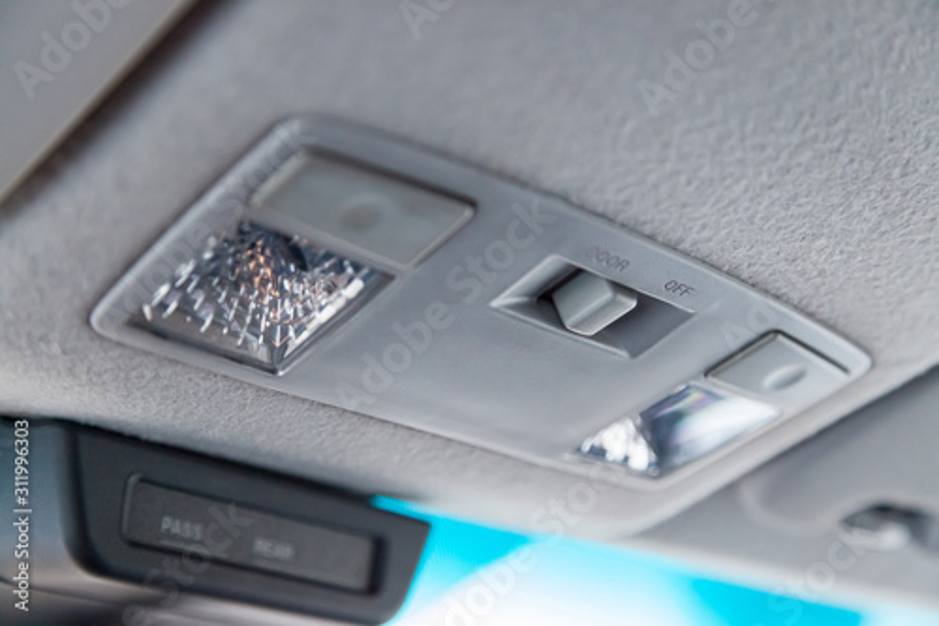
What's the distance to the light button at (780,371) from the camera position, in centimeters? Answer: About 39.6 cm.
How wide does the sliding switch measure, in centimeters? Answer: roughly 1.4 cm
The illuminated light lens at (256,296): how long, in centimeters? Answer: Roughly 5.6 cm at its longest.
Estimate the camera's range to the overhead console. [centimeters] Answer: Roughly 35.1 cm from the viewpoint.
